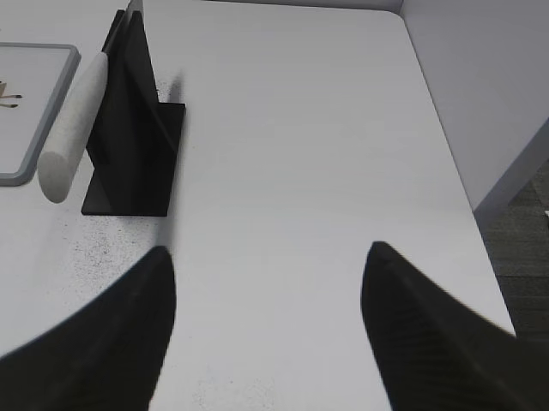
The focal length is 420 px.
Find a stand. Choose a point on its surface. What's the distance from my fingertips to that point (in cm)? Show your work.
Where the fingertips would meet: pixel (272, 277), depth ≈ 12.1 cm
Stand: pixel (129, 154), depth ≈ 37.5 cm
Ahead = object depth - fingertip depth = 37.5 - 12.1 = 25.4 cm
Right of the fingertips ≈ -12.9 cm
Down from the fingertips ≈ -5.7 cm
Total distance = √(ahead² + right² + down²) = √(25.4² + (-12.9)² + (-5.7)²) = 29.1 cm
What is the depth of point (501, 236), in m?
1.232
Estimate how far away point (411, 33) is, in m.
0.608
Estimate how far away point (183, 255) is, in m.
0.377
